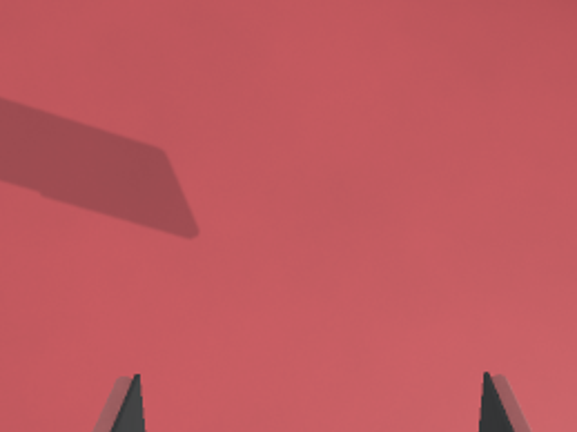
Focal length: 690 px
In this image, the depth of the tray at [286, 237] is roughly 0.173 meters.
Point [457, 150] is at a depth of 0.181 meters.
Point [203, 344] appears at a camera distance of 0.168 meters.
The vector from point [25, 5] to the tray at [286, 237] has a length of 0.087 meters.
Point [502, 112] lies at roughly 0.184 meters from the camera.
The camera sees point [319, 136] at a depth of 0.177 meters.
The camera depth at point [76, 23] is 0.173 meters.
